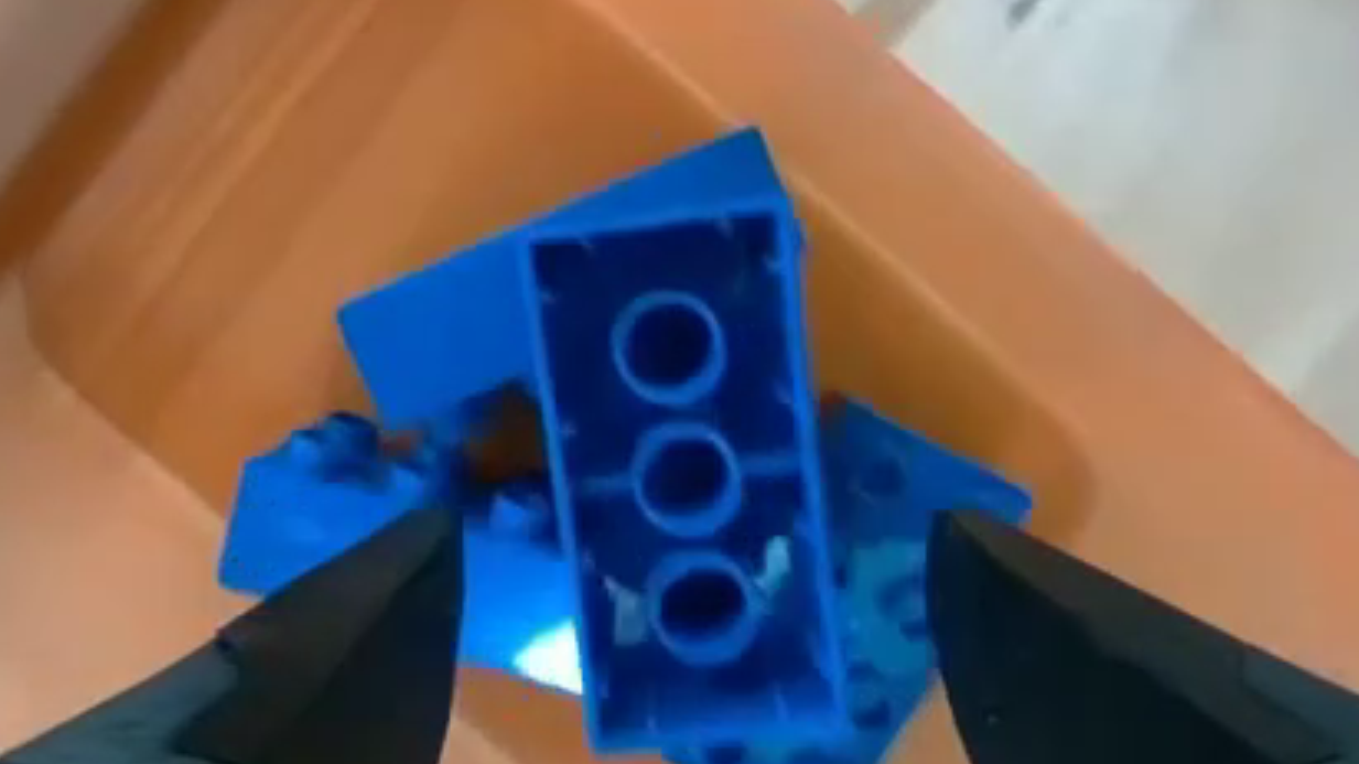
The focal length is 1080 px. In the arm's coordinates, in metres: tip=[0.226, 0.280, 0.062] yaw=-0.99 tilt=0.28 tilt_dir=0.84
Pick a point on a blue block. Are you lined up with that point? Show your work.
Blue block: at (676, 477)
Spot straight below the gripper: (713, 520)
Offset right in the picture ≈ -0.005 m
Offset up in the picture ≈ 0.005 m
Picture right, in the arm's axes = (cos(yaw), sin(yaw)) = (cos(-0.99), sin(-0.99)) = (0.549, -0.836)
Picture up, in the arm's axes = (-sin(yaw), cos(yaw)) = (0.836, 0.549)
Move = offset right × picture right + offset up × picture up = -0.005 × (0.549, -0.836) + 0.005 × (0.836, 0.549) = (0.001, 0.007) m
Target = tip + move = (0.226, 0.280) + (0.001, 0.007) = (0.227, 0.287) m
Distance to move = √(0.001² + 0.007²) = 0.007 m
Lined up (within 0.02 m)? 0.007 < 0.02, so yes
